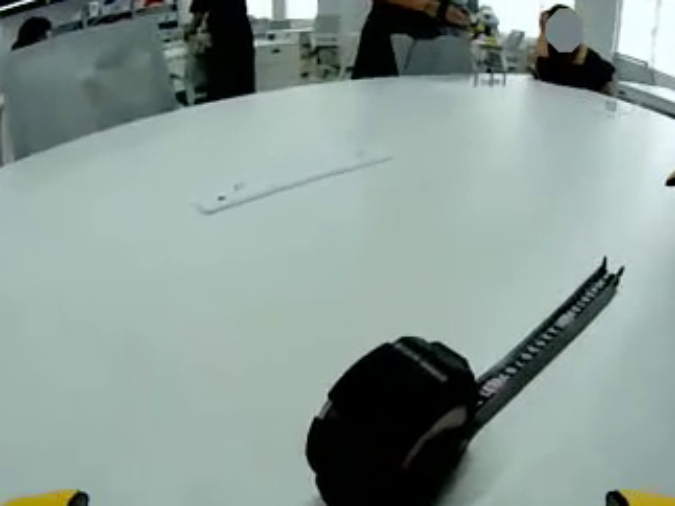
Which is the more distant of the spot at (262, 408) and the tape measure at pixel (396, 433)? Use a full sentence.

Measured from the camera, the farther of the spot at (262, 408) and the tape measure at pixel (396, 433) is the spot at (262, 408).

